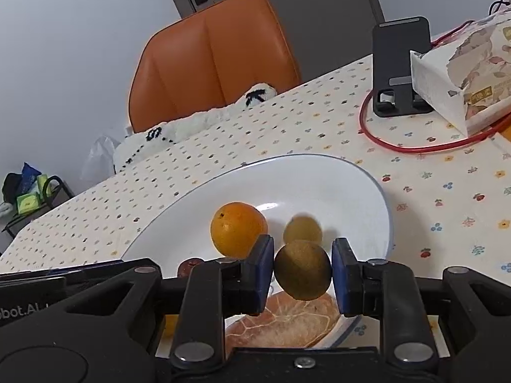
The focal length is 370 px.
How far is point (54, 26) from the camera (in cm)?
143.9
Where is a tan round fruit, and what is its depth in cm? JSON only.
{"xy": [303, 273], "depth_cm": 12.2}
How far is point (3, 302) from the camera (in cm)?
8.6
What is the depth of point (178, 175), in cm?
45.4
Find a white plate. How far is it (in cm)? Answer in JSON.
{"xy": [323, 187], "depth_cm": 26.9}
